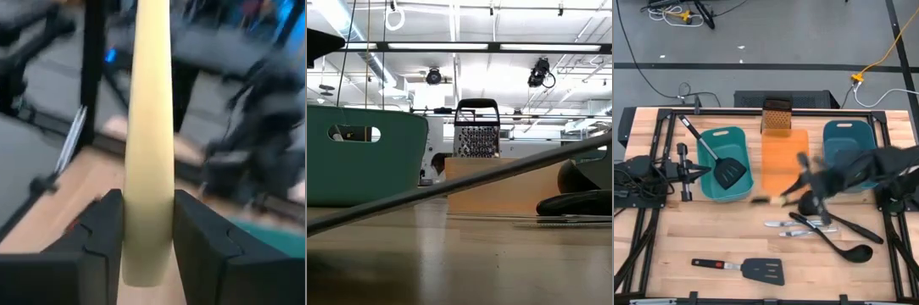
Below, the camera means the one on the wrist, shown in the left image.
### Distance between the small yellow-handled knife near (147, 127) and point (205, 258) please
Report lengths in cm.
4.7 cm.

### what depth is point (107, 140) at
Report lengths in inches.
28.9 in.

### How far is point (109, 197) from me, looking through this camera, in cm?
9.3 cm.

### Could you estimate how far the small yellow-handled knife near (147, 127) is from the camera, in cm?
9.7 cm.

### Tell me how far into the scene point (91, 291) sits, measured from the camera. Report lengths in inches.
1.9 in.

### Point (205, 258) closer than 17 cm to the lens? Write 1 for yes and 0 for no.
1

